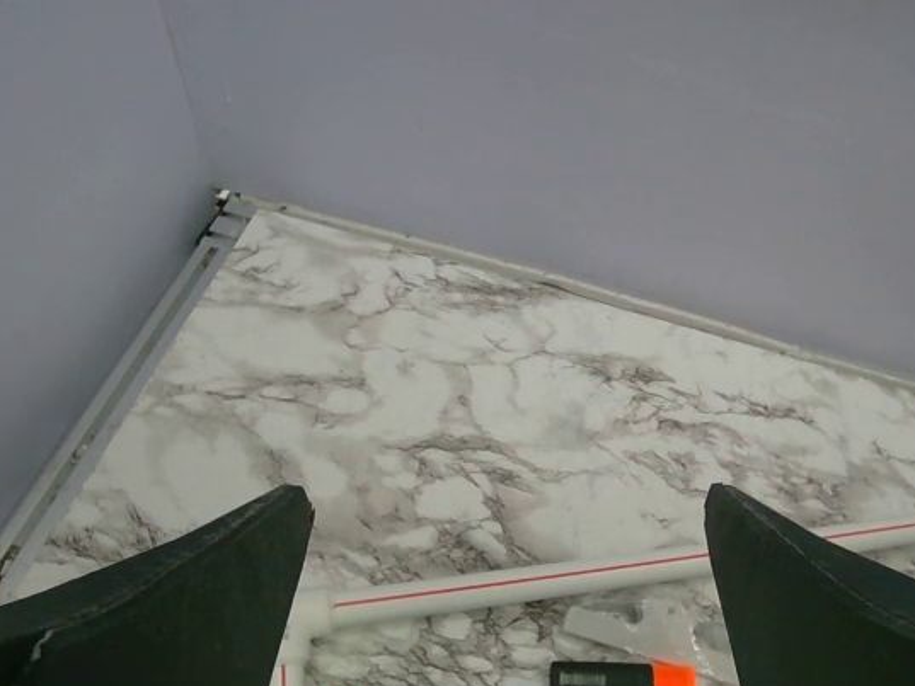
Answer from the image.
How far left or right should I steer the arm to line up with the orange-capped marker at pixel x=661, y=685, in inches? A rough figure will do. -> right by 4 inches
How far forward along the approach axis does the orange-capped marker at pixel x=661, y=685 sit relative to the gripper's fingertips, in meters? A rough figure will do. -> ~0.08 meters
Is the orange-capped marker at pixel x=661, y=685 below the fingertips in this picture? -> yes
